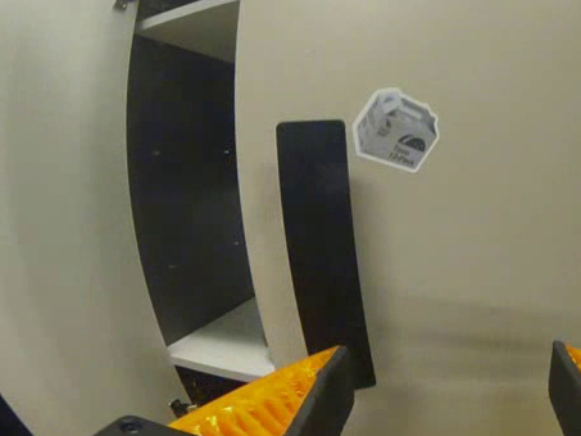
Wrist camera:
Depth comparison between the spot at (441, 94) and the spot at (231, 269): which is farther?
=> The spot at (231, 269).
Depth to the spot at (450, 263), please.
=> Around 10.4 inches.
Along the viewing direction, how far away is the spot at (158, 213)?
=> Around 20.1 inches.
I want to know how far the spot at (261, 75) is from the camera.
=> Around 11.4 inches.
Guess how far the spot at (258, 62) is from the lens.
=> Around 11.4 inches.
